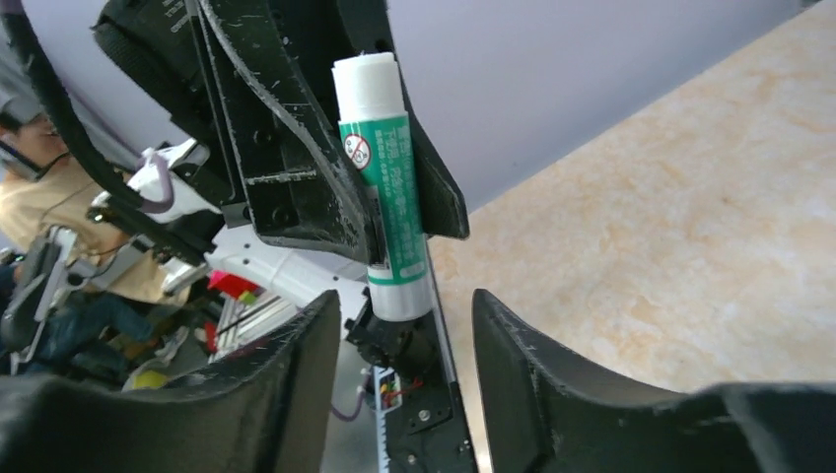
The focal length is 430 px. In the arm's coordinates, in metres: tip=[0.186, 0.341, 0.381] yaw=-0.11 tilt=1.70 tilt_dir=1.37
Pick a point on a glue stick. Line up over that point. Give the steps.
Glue stick: pixel (376, 135)
Spot straight below the gripper: (406, 298)
Error right in the picture ≈ 0.026 m, after correcting for the viewing angle (in raw pixels, the point is left of the landing spot)
Error up in the picture ≈ 0.003 m
Picture right, in the arm's axes = (cos(yaw), sin(yaw)) = (cos(-0.11), sin(-0.11)) = (0.994, -0.110)
Picture up, in the arm's axes = (-sin(yaw), cos(yaw)) = (0.110, 0.994)
Move = error right × picture right + error up × picture up = 0.026 × (0.994, -0.110) + 0.003 × (0.110, 0.994) = (0.026, 0.000) m
New position = tip + move = (0.186, 0.341) + (0.026, 0.000) = (0.212, 0.341) m
Length of the move = √(0.026² + 0.000²) = 0.026 m
Lined up before the move (within 0.02 m)? 0.026 ≥ 0.02, so no
